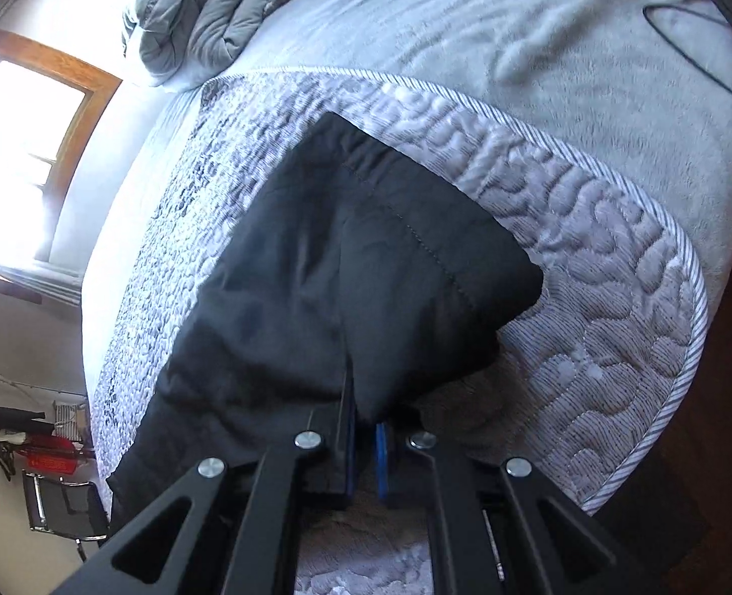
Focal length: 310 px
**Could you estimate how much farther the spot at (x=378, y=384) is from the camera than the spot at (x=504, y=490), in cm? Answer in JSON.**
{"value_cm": 5.3}

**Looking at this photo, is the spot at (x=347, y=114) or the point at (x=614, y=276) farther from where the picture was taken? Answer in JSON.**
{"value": "spot at (x=347, y=114)"}

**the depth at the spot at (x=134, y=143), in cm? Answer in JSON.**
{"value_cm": 127.9}

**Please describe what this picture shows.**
A two-fingered gripper is positioned over a folded black fabric item lying on a quilted, greyish mat with a striped edge, in a room with a wood-framed window and a chair in the background.

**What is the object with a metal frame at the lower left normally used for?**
Sitting on.

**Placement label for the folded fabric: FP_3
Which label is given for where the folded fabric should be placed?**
FP_3

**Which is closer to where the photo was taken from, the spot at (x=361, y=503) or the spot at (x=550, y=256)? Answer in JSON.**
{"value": "spot at (x=550, y=256)"}

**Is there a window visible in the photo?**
Yes, a bright window is visible on the left side.

